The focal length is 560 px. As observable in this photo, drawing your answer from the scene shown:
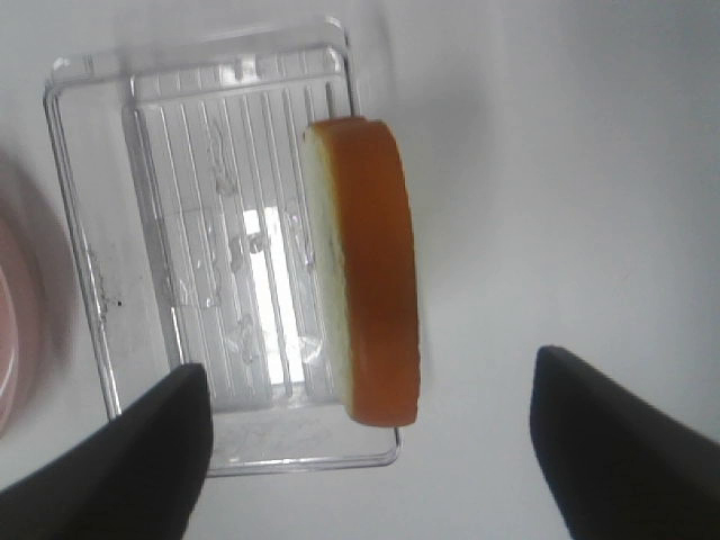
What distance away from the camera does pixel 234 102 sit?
11.16 inches

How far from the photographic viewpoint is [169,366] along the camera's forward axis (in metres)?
0.31

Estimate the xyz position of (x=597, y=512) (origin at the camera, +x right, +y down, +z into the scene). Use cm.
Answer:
(3.8, 4.2, 9.2)

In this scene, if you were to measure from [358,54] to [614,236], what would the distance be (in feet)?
0.50

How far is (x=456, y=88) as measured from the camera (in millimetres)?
272

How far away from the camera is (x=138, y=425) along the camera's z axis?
9.0 centimetres

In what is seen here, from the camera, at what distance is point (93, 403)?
1.043 feet

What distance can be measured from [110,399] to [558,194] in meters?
0.26

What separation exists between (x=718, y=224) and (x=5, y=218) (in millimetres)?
362

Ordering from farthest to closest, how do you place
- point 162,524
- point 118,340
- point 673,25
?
point 118,340
point 673,25
point 162,524

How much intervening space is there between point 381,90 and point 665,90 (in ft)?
0.43

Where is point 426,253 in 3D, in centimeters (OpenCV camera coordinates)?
(3.4, 0.2, 28.5)

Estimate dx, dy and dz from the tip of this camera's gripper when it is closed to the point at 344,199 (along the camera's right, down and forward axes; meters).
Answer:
(-0.004, -0.045, 0.035)

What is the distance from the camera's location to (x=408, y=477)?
0.31 m

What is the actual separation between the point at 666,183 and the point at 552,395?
0.20m

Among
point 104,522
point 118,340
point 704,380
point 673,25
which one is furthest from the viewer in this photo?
point 118,340

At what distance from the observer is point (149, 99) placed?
287 millimetres

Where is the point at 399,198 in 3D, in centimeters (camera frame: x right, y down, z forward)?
(1.1, -1.4, 15.6)

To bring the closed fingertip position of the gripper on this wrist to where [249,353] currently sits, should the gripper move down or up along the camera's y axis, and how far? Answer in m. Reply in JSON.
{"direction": "down", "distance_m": 0.025}

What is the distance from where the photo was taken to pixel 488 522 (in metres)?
0.30

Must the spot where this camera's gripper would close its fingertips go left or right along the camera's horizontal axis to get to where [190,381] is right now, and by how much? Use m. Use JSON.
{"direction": "left", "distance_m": 0.032}

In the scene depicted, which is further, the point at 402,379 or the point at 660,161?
the point at 660,161

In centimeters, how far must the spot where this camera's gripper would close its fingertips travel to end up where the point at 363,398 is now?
4.7

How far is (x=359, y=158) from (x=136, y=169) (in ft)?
0.58

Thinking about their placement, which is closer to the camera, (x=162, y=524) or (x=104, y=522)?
(x=104, y=522)

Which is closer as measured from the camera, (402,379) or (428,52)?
(402,379)

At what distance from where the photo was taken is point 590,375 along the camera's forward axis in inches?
4.10
